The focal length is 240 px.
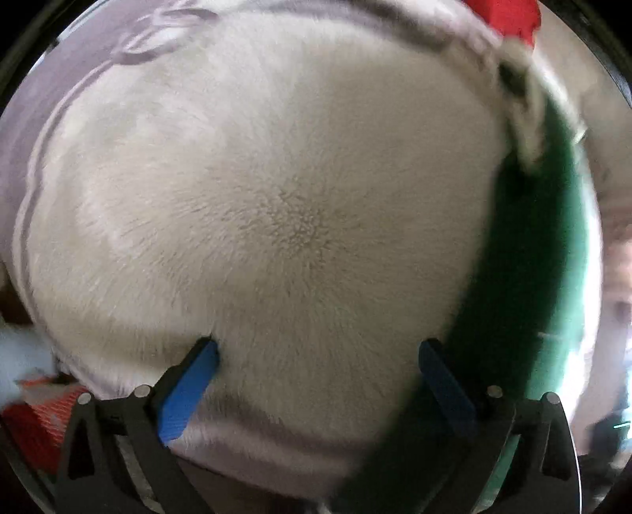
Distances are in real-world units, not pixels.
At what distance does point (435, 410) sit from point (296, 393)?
100mm

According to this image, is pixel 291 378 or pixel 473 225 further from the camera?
pixel 473 225

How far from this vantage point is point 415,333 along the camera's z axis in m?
0.149

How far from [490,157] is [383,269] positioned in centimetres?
17.7

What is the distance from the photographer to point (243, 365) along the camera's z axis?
122 mm

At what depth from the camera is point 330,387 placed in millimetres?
133

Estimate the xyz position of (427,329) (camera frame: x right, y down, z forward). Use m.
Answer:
(0.071, 0.042, 0.151)

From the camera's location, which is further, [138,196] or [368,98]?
[368,98]

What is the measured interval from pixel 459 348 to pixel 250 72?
0.827 feet

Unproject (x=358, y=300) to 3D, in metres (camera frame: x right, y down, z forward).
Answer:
(0.021, 0.020, 0.140)

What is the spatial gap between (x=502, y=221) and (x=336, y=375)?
0.193 m

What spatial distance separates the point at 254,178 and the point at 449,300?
151mm

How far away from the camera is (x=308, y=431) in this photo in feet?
0.419

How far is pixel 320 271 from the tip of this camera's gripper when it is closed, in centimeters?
3.3

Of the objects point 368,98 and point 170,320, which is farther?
point 368,98

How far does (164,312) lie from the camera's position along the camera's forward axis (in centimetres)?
11.2

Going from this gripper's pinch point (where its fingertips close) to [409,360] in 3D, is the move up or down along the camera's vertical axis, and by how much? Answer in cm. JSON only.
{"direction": "down", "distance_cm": 2.7}

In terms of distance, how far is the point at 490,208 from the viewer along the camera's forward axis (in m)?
0.177

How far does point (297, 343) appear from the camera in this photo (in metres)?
0.130

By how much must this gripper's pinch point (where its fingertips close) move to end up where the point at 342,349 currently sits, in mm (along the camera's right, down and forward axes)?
(12, 13, 6)

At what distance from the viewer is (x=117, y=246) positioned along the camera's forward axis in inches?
4.14

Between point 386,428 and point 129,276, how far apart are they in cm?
19.0

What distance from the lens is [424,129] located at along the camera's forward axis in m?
0.161

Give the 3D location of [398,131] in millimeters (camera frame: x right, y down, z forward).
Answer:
(55, -98, 153)

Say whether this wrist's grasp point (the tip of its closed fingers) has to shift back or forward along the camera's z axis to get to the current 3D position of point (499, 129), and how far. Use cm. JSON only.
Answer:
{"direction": "forward", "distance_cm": 7.1}
